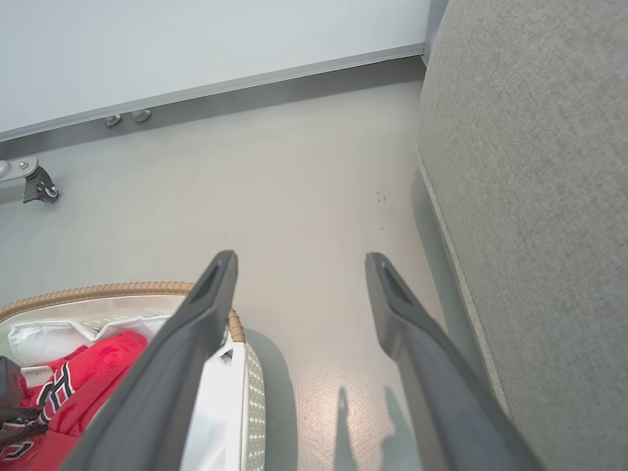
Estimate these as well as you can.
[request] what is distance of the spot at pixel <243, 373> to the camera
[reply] 8.9 inches.
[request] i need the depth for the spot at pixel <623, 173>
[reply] 5.2 inches.
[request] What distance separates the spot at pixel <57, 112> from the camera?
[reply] 22.3 inches.
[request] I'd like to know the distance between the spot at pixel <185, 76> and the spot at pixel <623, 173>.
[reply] 23.3 inches.
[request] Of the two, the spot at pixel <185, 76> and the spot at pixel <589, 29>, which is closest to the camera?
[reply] The spot at pixel <589, 29>.
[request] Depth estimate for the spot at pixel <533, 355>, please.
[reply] 7.4 inches.
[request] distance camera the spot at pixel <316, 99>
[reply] 24.5 inches.
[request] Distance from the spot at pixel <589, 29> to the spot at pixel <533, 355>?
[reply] 6.5 inches.
